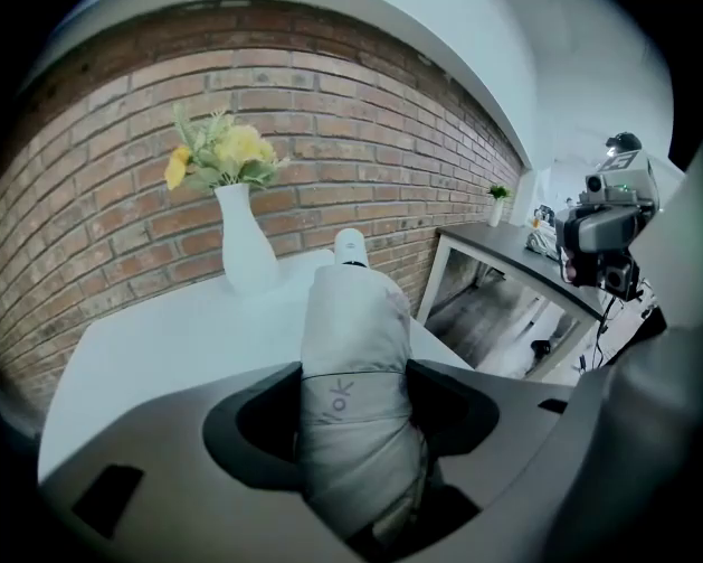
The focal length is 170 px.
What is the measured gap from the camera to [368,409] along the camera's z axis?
6.3cm

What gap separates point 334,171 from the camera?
39.8 cm

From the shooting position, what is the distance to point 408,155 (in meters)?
0.481

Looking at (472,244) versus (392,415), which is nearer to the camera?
(392,415)

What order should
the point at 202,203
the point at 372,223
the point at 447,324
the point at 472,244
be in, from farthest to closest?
the point at 447,324 → the point at 472,244 → the point at 372,223 → the point at 202,203

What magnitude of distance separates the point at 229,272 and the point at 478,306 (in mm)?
1774

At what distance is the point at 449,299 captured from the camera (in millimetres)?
1327

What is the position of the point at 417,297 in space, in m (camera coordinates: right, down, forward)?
(0.393, 0.094, 0.965)

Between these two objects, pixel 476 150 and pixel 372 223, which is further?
pixel 476 150

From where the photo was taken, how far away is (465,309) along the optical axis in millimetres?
1304

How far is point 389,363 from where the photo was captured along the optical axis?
77 mm

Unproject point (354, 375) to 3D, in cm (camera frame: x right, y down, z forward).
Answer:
(0.2, 4.2, 6.9)

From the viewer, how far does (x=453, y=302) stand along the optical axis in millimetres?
1368

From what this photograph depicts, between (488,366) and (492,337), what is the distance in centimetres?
28.8

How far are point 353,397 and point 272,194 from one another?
42.4 centimetres

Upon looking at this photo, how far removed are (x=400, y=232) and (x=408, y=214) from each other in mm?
77

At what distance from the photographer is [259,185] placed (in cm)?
23.4

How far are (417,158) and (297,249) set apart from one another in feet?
1.723

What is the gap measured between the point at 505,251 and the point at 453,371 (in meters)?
0.769

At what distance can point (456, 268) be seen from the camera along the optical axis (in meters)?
1.113

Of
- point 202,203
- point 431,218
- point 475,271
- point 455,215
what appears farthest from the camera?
point 475,271

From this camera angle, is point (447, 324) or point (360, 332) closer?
point (360, 332)

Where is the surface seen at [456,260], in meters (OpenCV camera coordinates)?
(0.724, -0.146, 1.052)
